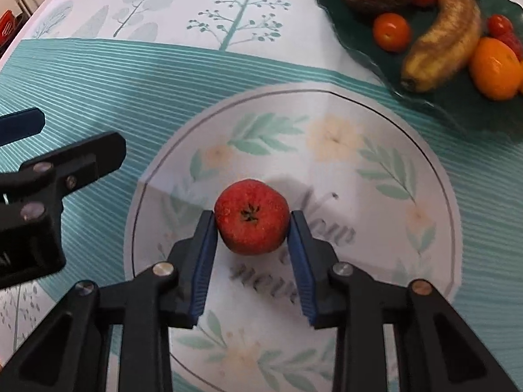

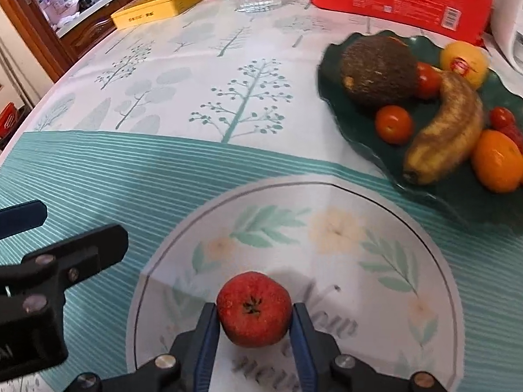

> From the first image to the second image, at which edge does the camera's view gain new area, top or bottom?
top
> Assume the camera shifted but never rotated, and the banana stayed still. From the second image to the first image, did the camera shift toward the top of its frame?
no
